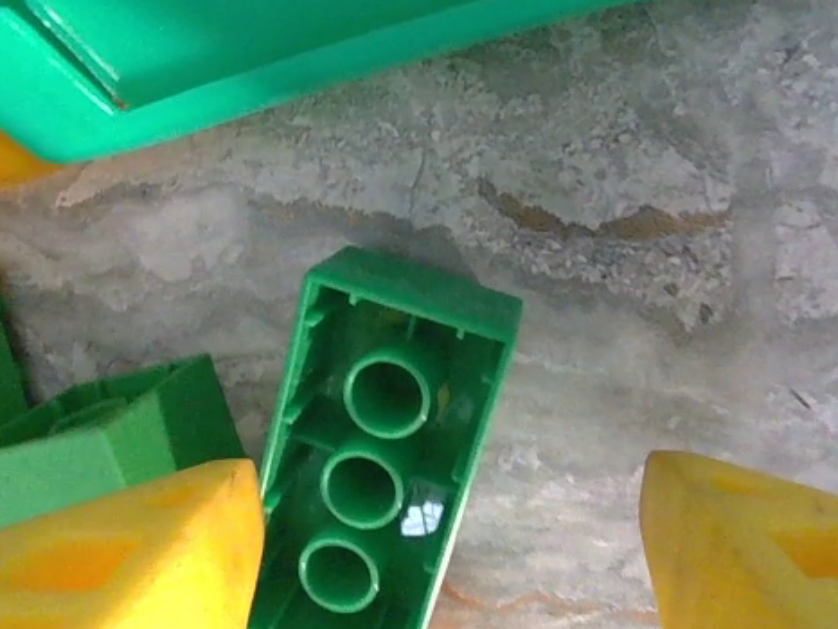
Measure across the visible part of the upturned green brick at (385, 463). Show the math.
True span ≈ 3.1 cm
Opposite edges: (269, 437), (470, 483)
Apparent span = √((470 − 269)² + (483 − 437)²) = 206 px
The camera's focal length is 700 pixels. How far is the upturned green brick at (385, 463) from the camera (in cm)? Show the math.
Distance = focal length × true span / apparent span = 700 × 3.1 / 206 = 10.5 cm
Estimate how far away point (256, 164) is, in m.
0.12
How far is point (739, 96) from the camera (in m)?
0.11
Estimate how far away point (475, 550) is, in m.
0.13
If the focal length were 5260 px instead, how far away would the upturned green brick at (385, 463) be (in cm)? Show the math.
Distance = focal length × true span / apparent span = 5260 × 3.1 / 206 = 79.2 cm
